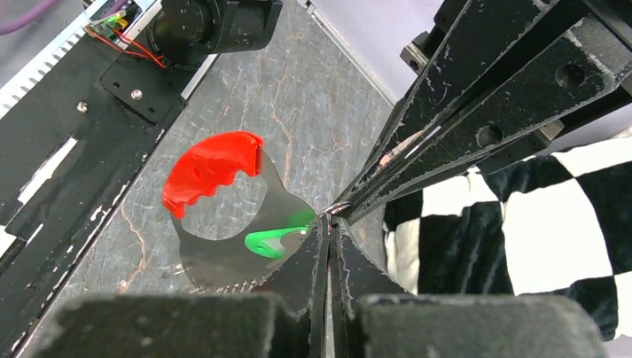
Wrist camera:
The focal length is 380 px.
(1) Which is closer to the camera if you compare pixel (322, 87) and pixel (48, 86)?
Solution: Depth-wise, of pixel (322, 87) and pixel (48, 86), the nearer is pixel (48, 86).
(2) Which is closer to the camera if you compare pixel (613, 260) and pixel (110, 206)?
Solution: Depth-wise, of pixel (613, 260) and pixel (110, 206), the nearer is pixel (110, 206).
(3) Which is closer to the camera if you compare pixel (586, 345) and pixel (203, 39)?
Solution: Depth-wise, of pixel (586, 345) and pixel (203, 39), the nearer is pixel (586, 345).
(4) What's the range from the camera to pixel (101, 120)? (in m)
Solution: Relative to the camera, pixel (101, 120) sits at a depth of 0.389 m.
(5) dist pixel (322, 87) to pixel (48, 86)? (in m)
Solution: The vector from pixel (322, 87) to pixel (48, 86) has a length of 0.369 m.
